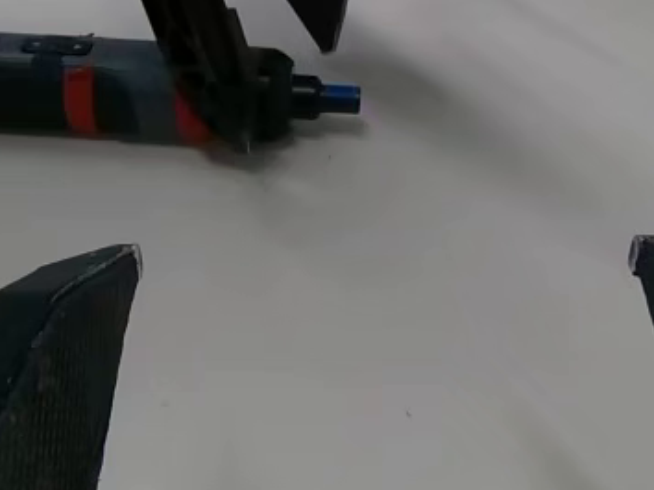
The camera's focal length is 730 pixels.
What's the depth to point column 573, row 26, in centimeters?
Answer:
about 32.4cm
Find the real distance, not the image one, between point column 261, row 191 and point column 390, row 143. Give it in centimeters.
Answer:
about 5.4cm
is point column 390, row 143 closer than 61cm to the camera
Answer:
yep
